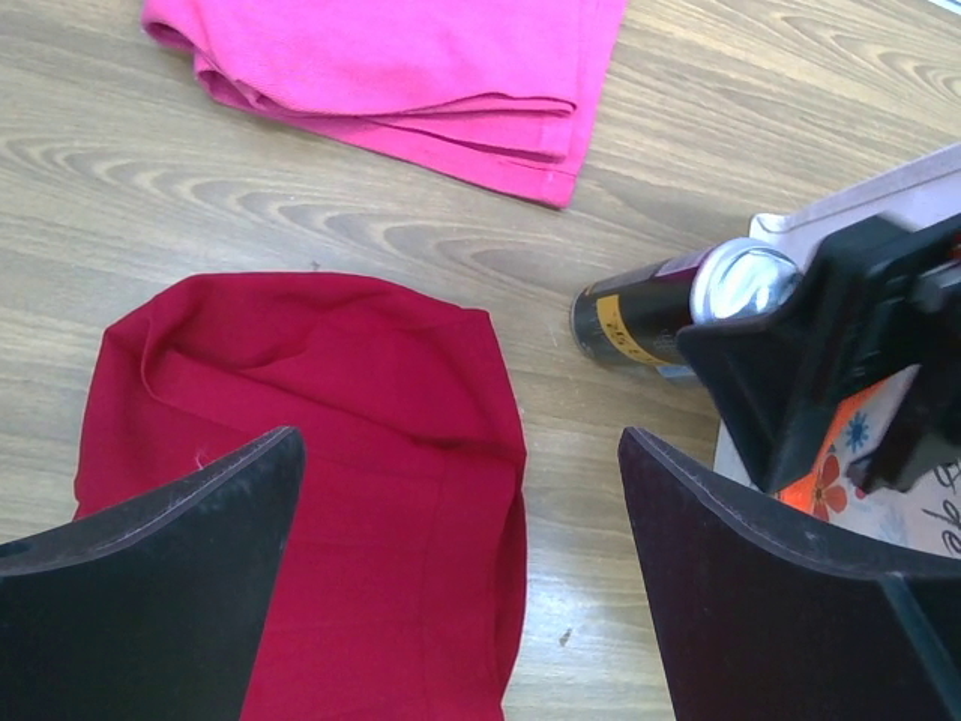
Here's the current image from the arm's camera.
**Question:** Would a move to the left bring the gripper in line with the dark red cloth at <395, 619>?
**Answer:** Yes.

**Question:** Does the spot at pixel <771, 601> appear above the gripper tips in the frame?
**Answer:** No.

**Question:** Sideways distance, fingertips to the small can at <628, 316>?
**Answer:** Right: 8.3 cm.

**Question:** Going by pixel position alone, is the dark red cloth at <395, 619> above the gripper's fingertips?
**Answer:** No.

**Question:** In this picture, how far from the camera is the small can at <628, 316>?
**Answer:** 31.2 cm.

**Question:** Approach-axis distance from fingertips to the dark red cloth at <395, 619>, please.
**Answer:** 1.7 cm.

